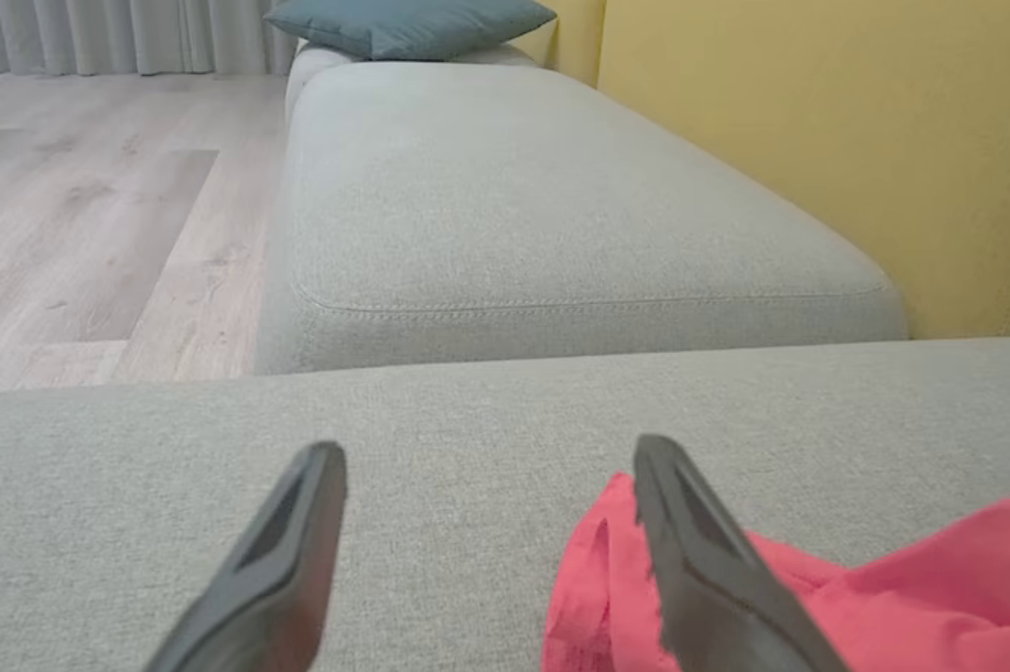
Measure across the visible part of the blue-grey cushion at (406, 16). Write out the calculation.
Physical size: about 65.1 cm
Edge pixels: (266, 16), (552, 16)
Size in pixels = 552 - 266 = 286 px
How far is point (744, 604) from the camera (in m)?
0.075
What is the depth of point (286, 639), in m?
0.077
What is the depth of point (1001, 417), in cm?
36.7
